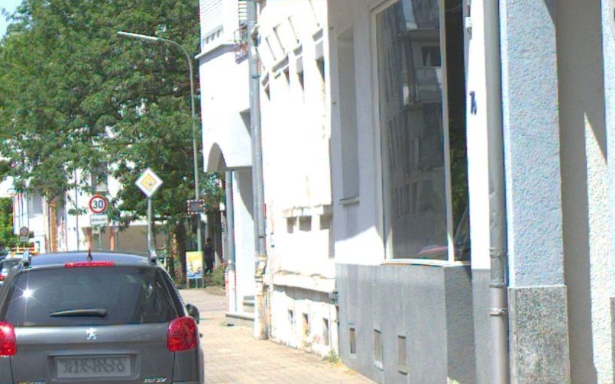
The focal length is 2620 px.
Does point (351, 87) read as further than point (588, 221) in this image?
Yes

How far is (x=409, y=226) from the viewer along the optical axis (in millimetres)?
24563

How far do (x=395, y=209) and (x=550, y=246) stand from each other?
6.51m

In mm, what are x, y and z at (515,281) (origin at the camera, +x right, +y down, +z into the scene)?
(1445, 621, 18325)

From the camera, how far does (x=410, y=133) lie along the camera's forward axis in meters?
24.4

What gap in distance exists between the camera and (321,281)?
3249 cm

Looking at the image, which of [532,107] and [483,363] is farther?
[483,363]

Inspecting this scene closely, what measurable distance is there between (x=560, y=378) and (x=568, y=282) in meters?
0.66

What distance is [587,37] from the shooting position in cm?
1845

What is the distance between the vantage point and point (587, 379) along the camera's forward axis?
719 inches

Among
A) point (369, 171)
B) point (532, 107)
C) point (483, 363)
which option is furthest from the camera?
point (369, 171)

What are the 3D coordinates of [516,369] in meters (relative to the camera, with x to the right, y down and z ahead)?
(1.45, 1.22, 18.27)

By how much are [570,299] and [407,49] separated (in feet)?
22.1

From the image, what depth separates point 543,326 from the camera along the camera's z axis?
18144 millimetres

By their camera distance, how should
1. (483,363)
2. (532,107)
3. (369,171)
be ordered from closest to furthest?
(532,107) → (483,363) → (369,171)

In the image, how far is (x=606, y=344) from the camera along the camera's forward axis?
18.4 m

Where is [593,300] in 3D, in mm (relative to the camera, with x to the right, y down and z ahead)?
(2001, 757, 18455)

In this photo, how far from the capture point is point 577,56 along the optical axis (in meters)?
18.3

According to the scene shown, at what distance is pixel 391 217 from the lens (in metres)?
24.8

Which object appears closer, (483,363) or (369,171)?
(483,363)

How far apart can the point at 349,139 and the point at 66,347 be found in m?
11.4

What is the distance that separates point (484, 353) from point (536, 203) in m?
2.67

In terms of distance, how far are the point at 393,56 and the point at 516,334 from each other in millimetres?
6732
